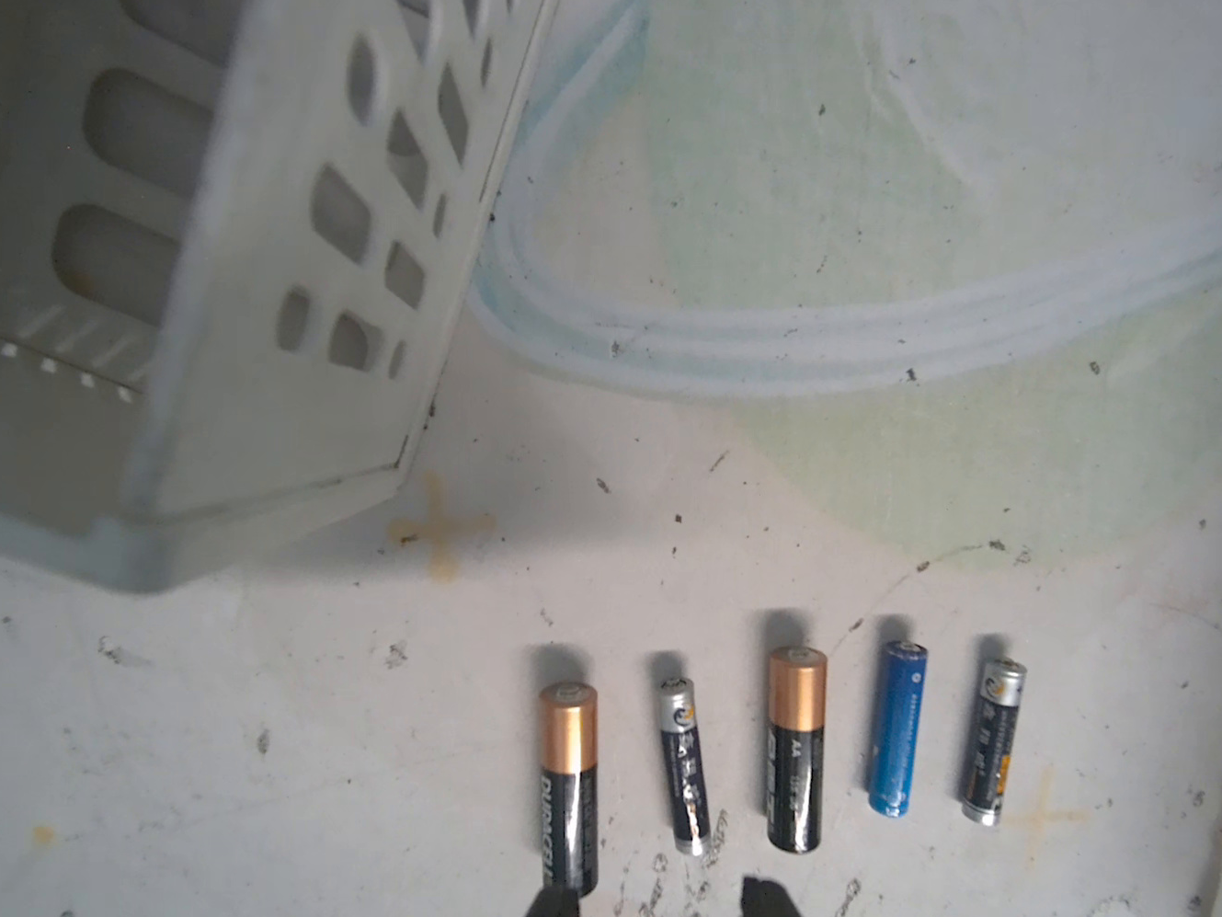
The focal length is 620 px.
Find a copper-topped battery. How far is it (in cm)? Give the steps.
Pixel: (798, 666)
Opposite edges: (797, 646), (797, 729)
Size in the image = 729 − 646 = 83 px
Actual size ≈ 1.9 cm
Depth = focal length × actual size / size in the image = 620 × 1.9 / 83 = 14.2 cm
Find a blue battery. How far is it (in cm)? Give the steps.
Pixel: (902, 658)
Opposite edges: (887, 815), (905, 641)
Size in the image = √((905 − 887)² + (815 − 641)²) = 175 px
Actual size ≈ 4.5 cm
Depth = focal length × actual size / size in the image = 620 × 4.5 / 175 = 15.9 cm
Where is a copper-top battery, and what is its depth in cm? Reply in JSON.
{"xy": [565, 700], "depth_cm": 14.4}
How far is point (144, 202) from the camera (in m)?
0.12
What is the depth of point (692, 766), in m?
0.15
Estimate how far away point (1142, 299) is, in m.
0.16
